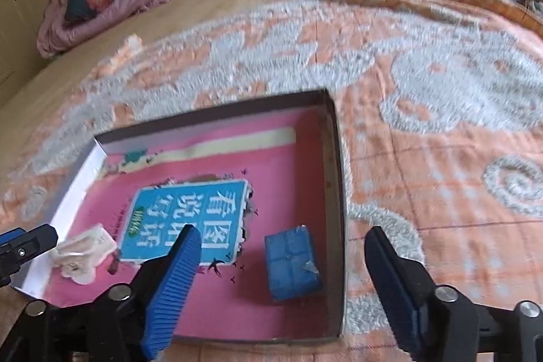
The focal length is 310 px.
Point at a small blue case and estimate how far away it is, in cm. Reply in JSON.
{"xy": [293, 269], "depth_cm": 17.5}
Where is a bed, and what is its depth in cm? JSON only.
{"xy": [487, 176], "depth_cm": 20.8}
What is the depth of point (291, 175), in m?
0.27
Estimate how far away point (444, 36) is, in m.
0.40
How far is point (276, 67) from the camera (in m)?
0.43
